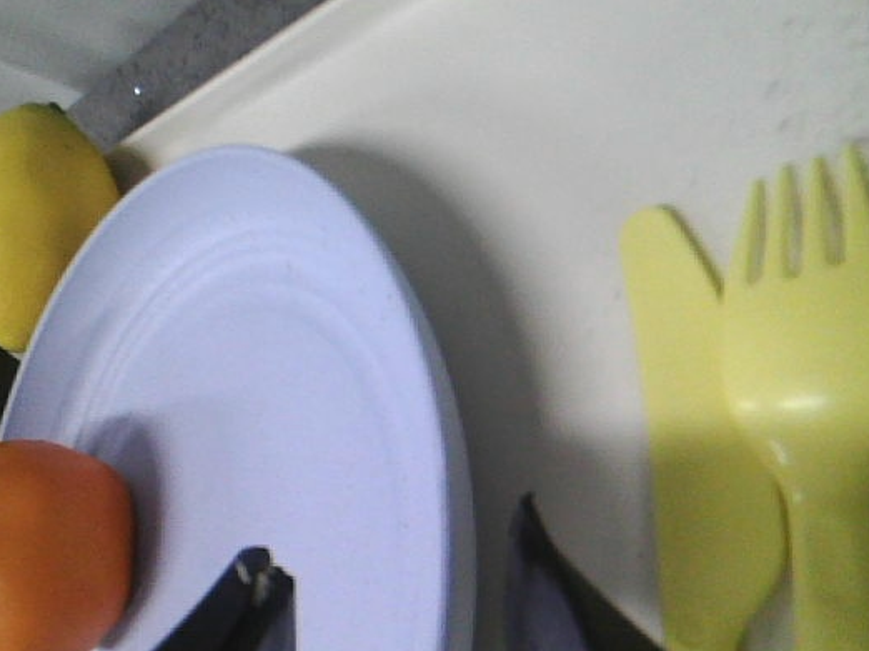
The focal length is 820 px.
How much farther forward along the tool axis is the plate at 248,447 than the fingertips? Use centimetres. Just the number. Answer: 12.4
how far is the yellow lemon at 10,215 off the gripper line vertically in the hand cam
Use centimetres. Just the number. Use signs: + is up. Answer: +2.4
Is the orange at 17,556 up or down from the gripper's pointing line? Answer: down
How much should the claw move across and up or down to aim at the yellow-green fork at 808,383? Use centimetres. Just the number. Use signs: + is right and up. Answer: (+6.5, +2.4)
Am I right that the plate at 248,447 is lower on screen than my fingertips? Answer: no
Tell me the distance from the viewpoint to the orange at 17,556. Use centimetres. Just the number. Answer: 23.1
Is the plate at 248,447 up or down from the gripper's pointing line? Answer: down
